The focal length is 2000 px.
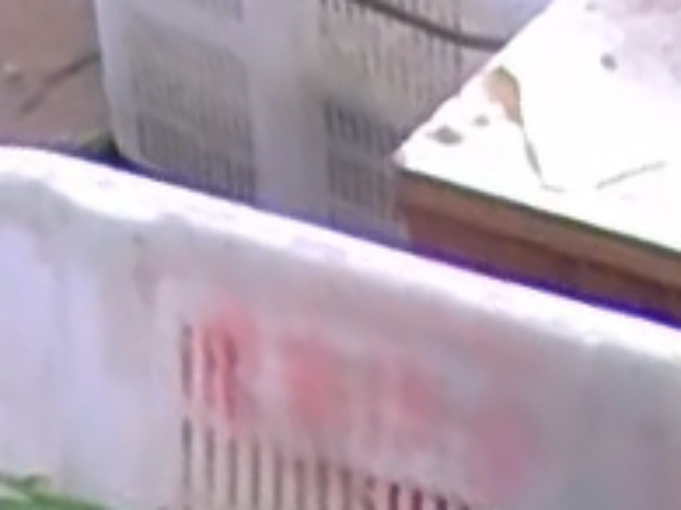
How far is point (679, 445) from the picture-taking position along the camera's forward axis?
0.772 metres

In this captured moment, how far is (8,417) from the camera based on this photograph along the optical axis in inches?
35.83

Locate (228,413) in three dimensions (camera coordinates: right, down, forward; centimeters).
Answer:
(-4.8, 6.9, 87.3)

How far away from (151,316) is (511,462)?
0.548ft

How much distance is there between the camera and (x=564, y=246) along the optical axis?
32.50 inches

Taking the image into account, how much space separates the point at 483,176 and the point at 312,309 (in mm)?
94

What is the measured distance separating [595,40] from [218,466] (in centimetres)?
26.1

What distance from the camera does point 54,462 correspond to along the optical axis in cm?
91.7

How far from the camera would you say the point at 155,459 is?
2.966 feet

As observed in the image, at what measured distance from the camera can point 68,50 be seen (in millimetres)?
1688

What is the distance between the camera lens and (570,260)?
0.824 metres

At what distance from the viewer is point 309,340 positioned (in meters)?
0.839

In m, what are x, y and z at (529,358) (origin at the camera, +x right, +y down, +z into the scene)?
(0.074, 0.041, 0.788)

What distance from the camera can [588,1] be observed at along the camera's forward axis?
3.195 feet

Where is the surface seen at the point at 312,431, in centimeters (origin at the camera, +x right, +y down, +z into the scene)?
(-1.2, 7.5, 86.1)
